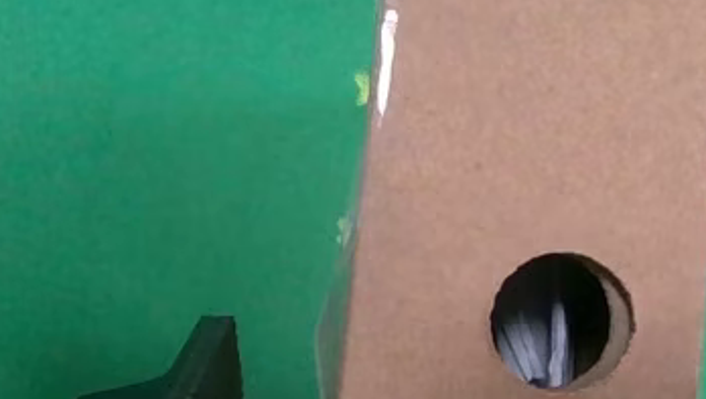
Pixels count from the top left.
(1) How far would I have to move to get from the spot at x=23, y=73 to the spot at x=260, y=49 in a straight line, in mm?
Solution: Estimated: 101mm.
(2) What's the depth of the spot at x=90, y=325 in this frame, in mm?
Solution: Close to 379mm.
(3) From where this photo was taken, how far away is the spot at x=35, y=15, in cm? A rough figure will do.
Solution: 40cm or so.
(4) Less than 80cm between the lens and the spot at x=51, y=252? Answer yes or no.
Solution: Yes
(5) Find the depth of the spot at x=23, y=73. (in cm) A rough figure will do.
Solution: Looks like 40cm.
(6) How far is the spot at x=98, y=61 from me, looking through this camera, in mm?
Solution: The depth is 397mm.
